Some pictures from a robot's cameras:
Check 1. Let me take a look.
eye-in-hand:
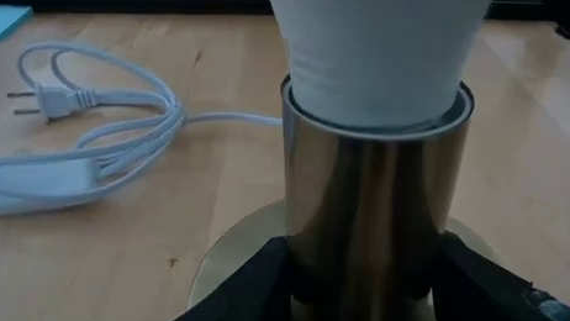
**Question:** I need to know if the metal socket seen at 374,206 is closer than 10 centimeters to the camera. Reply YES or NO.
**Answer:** YES.

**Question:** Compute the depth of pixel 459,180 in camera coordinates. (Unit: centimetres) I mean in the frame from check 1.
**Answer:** About 25.0 centimeters.

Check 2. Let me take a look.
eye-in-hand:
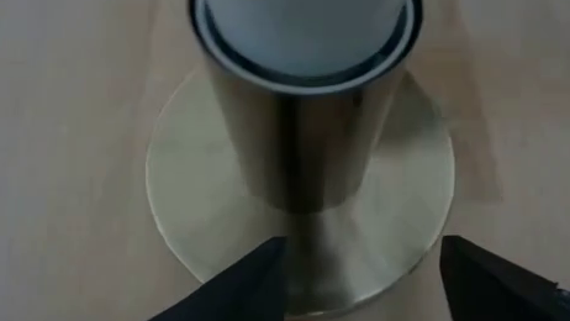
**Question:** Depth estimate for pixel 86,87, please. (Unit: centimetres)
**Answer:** About 14.7 centimeters.

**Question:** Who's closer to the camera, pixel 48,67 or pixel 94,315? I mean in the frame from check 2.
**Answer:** Pixel 94,315.

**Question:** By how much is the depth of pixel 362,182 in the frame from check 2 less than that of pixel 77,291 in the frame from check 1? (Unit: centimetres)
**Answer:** 6.7 centimeters.

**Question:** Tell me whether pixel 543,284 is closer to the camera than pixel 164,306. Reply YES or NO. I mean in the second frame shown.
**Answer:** YES.

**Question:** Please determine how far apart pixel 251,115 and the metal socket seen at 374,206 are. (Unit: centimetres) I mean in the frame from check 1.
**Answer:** About 23.4 centimeters.

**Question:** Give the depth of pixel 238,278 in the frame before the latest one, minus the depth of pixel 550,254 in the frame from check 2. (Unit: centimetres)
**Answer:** -3.9 centimeters.

